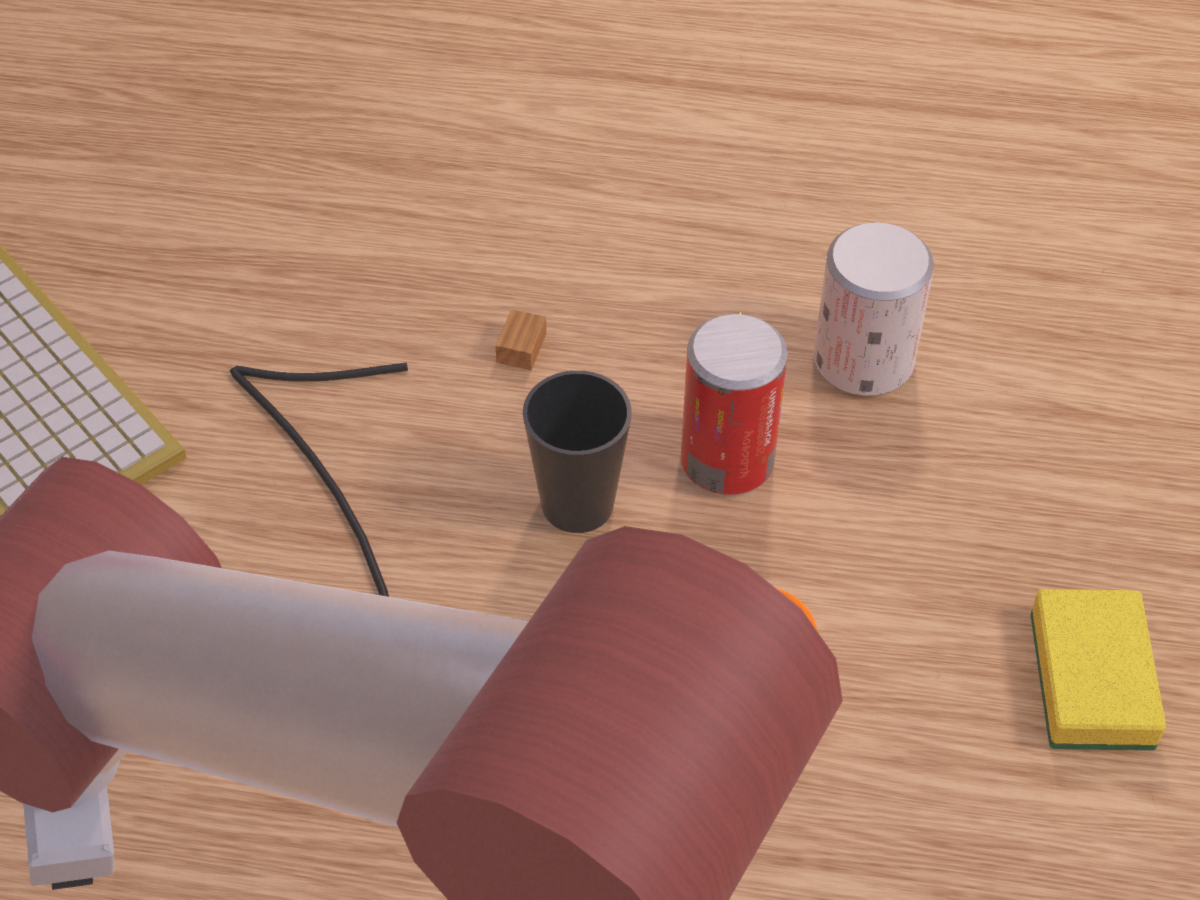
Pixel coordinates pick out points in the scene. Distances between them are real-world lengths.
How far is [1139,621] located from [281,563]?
1.865 feet

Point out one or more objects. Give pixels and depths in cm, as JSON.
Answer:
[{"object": "can", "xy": [872, 308], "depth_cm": 136.6}, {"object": "block", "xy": [521, 339], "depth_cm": 145.0}]

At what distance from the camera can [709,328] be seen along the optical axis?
4.332 ft

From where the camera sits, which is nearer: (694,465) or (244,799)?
(244,799)

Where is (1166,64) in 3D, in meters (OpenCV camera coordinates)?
(0.474, -0.323, 1.670)

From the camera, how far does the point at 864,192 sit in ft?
5.164

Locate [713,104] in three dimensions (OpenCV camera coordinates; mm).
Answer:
(93, -283, 1636)

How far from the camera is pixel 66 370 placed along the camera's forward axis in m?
1.436

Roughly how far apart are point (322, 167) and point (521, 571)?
425mm

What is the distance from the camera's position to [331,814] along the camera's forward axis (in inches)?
48.53

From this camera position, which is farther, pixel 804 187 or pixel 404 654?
pixel 804 187

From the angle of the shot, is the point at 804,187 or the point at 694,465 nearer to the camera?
the point at 694,465

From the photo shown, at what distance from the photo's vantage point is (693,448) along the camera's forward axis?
136.2cm

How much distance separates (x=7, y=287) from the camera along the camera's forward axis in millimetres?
1482

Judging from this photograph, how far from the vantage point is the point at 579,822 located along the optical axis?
593mm

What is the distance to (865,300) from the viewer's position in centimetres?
136.2

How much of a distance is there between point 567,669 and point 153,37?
46.92 inches

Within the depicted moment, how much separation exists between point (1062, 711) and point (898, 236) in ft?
1.158
